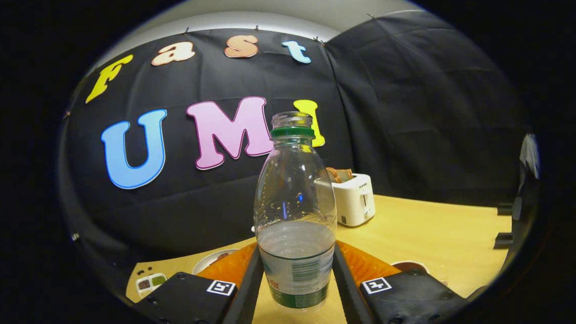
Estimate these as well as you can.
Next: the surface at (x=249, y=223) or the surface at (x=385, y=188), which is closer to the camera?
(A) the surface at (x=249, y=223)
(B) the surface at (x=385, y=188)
(A)

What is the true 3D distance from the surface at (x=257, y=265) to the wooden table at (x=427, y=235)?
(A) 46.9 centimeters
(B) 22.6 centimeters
(A)

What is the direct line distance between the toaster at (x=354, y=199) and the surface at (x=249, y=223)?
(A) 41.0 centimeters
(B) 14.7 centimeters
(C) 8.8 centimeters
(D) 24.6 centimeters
(A)

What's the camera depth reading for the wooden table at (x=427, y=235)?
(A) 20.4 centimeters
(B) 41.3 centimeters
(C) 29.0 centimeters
(C)

